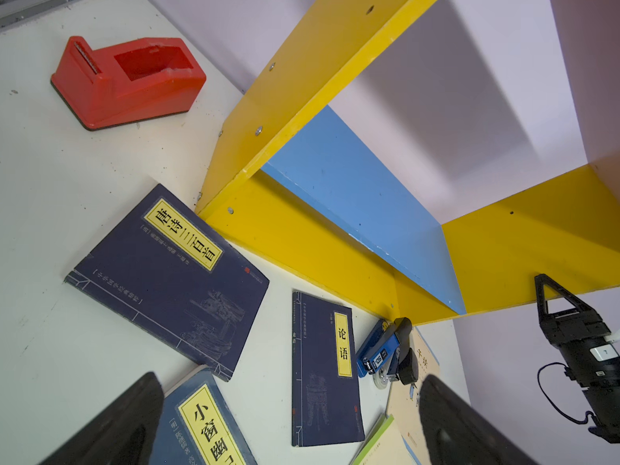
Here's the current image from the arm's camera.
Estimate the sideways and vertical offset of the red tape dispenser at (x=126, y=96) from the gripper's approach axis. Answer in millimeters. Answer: left: 180 / up: 83
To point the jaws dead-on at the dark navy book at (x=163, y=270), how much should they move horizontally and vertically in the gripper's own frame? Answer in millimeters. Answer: left: 142 / down: 81
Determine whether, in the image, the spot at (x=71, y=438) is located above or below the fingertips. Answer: below
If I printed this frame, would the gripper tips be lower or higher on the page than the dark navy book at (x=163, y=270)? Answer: lower
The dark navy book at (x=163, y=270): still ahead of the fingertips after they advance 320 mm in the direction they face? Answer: no
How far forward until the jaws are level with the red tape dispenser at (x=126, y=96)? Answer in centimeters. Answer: 26.3
